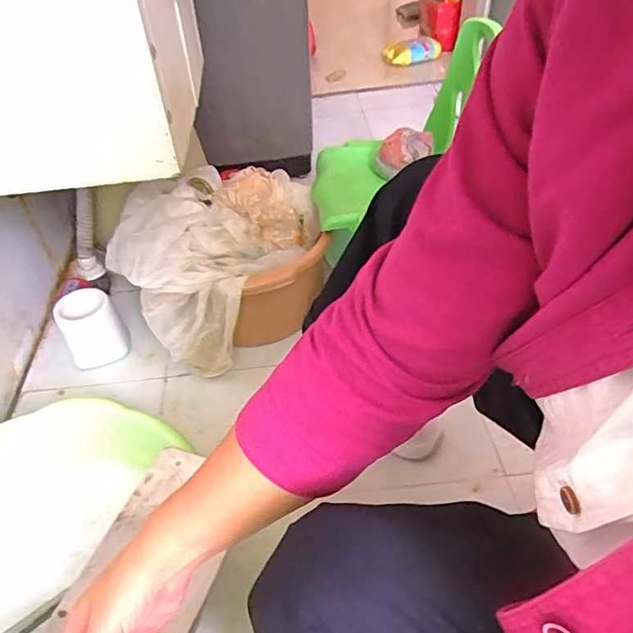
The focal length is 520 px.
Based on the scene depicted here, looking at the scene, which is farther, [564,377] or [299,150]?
[299,150]

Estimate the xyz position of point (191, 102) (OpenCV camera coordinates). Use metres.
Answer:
(-0.234, -0.395, 0.975)

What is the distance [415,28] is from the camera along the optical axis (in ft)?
8.475

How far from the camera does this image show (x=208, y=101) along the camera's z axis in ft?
4.087

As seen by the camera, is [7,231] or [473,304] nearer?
[473,304]

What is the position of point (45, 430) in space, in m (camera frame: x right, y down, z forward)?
(-0.404, 0.170, 0.740)

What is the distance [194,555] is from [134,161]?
568 millimetres

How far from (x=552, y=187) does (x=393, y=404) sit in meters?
0.170

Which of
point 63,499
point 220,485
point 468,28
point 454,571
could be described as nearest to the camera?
point 454,571

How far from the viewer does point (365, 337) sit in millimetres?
329

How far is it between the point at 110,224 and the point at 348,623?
1.171m

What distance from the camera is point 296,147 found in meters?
1.519

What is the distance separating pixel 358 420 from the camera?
341 mm

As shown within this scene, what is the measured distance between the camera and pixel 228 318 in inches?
36.68

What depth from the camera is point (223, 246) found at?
0.948 metres

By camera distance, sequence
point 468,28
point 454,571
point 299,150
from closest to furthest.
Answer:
point 454,571 → point 468,28 → point 299,150

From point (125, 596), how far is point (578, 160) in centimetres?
41.1

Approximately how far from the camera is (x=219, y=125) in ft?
4.305

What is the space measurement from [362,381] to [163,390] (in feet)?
2.553

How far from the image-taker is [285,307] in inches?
40.42

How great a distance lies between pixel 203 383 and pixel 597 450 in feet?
2.826

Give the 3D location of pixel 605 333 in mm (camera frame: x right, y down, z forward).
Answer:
(122, 8, 223)

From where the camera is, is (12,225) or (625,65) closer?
(625,65)
